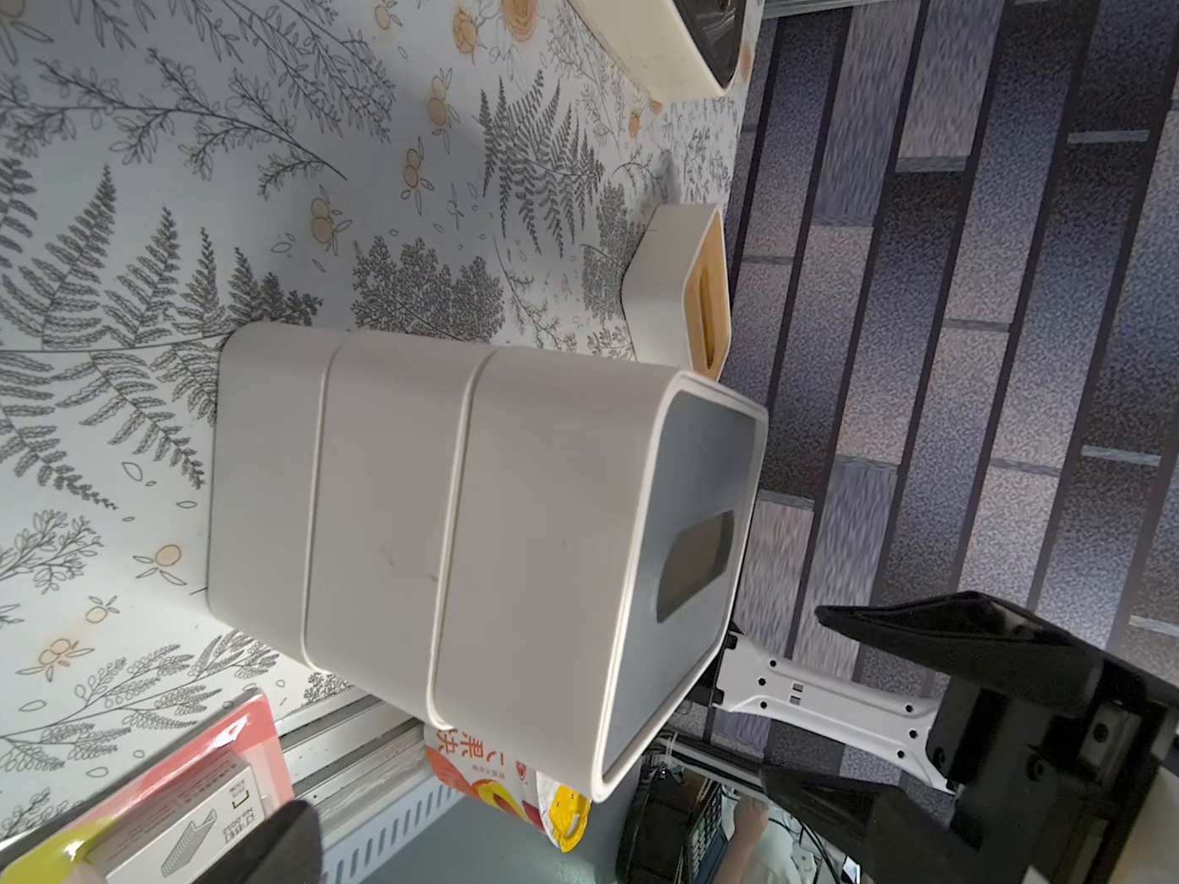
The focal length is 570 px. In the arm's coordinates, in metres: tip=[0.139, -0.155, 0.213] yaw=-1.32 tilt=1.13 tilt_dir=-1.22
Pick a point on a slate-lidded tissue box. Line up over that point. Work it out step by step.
Slate-lidded tissue box: pixel (481, 513)
Where the gripper would land: (8, 567)
Gap right in the picture ≈ 0.062 m
Gap up in the picture ≈ 0.017 m
Picture right, in the arm's axes = (cos(yaw), sin(yaw)) = (cos(-1.32), sin(-1.32)) = (0.248, -0.969)
Picture up, in the arm's axes = (-sin(yaw), cos(yaw)) = (0.969, 0.248)
Move = gap right × picture right + gap up × picture up = 0.062 × (0.248, -0.969) + 0.017 × (0.969, 0.248) = (0.032, -0.056) m
New position = tip + move = (0.139, -0.155) + (0.032, -0.056) = (0.171, -0.211) m
Length of the move = √(0.032² + (-0.056)²) = 0.064 m
Lined up to begin with (within 0.02 m)? 0.064 ≥ 0.02, so no
